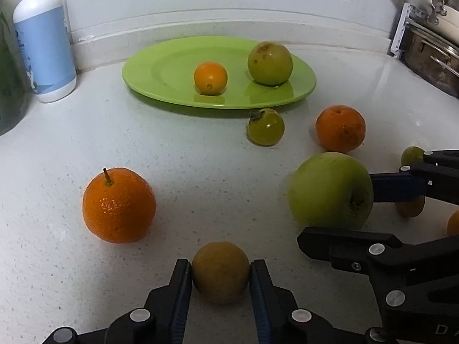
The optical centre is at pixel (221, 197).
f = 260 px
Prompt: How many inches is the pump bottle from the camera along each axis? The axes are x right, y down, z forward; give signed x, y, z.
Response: (-7.1, -6.6, 7.4)

